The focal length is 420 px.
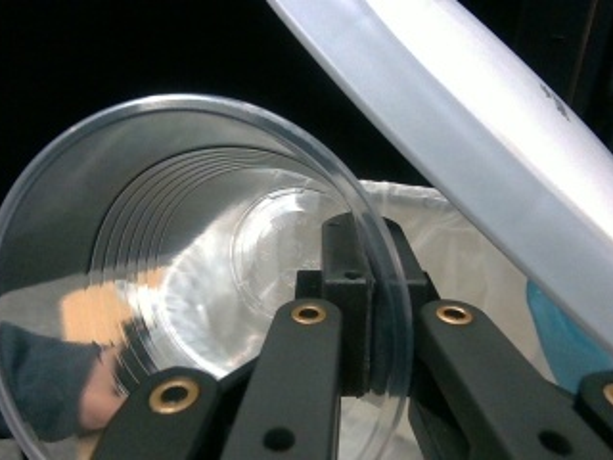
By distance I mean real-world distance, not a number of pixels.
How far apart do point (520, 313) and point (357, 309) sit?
8.14 inches

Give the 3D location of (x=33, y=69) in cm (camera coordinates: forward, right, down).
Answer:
(64.3, -41.8, -24.6)

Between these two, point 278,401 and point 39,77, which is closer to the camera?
point 278,401

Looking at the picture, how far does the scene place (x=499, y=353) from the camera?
0.205 ft

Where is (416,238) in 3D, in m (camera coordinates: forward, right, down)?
(0.272, 0.072, 0.006)

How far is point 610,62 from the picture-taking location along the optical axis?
1384 millimetres

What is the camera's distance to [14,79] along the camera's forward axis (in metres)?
0.641

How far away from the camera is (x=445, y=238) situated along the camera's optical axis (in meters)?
0.263

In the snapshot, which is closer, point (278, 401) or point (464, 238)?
point (278, 401)

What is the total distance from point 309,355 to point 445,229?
0.716ft

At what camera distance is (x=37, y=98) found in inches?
26.26

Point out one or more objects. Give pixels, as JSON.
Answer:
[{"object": "clear plastic cup", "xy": [198, 278]}]

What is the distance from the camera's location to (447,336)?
67 mm

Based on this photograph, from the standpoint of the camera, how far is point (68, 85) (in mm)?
672

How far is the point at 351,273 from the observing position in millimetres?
83

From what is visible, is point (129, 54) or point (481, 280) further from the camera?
point (129, 54)
